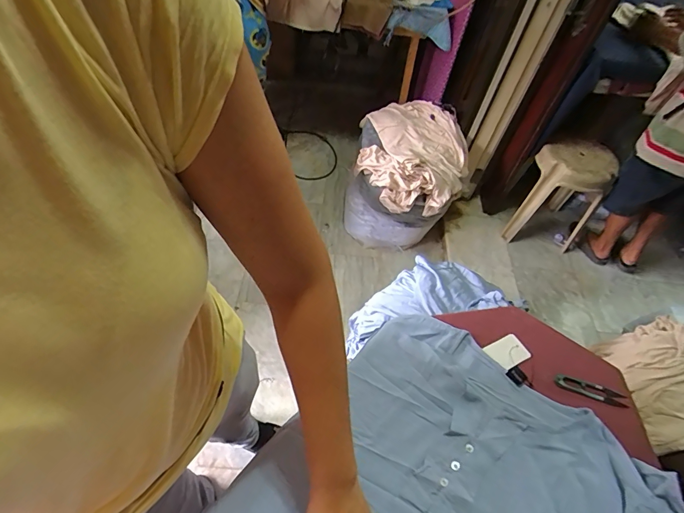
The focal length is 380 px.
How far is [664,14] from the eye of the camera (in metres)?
1.557

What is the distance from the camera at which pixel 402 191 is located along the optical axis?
1.503 m

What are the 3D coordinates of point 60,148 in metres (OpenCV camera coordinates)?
(-0.136, -0.052, 0.185)

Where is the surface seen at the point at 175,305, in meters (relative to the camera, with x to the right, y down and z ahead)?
(-0.112, 0.033, 0.256)

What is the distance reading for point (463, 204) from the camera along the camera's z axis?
6.348ft

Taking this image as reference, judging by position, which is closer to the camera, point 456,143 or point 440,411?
point 440,411

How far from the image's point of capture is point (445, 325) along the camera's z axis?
0.635 metres

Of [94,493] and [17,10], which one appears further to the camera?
[94,493]

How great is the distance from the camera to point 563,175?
1522 millimetres

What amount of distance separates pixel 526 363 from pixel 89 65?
2.075ft

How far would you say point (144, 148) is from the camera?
0.223 meters

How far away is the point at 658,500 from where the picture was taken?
1.468 ft

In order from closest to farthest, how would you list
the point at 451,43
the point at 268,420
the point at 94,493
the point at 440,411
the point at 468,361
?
the point at 94,493
the point at 440,411
the point at 468,361
the point at 268,420
the point at 451,43

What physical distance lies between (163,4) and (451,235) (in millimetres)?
1751

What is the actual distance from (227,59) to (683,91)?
176.9cm

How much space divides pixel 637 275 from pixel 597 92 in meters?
0.874

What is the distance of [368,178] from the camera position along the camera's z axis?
1.535m

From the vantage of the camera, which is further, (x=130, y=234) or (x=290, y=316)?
(x=290, y=316)

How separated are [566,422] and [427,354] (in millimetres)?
211

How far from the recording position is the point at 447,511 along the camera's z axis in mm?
470

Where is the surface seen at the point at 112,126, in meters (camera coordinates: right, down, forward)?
(-0.122, -0.069, 0.204)

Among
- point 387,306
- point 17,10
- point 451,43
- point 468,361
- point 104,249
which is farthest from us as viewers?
point 451,43

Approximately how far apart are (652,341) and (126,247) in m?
1.119
